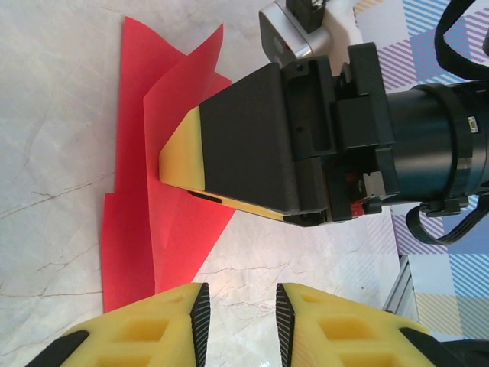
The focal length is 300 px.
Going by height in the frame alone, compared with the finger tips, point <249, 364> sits lower.
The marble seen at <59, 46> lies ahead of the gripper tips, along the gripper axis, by 8.4 cm.
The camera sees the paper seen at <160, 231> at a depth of 16.0 cm.
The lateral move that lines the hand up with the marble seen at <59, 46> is 8.4 cm to the left.
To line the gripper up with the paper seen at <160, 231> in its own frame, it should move 4.3 cm to the left and 2.0 cm down.
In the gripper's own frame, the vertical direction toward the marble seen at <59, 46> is up.
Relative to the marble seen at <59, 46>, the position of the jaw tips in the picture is lower.
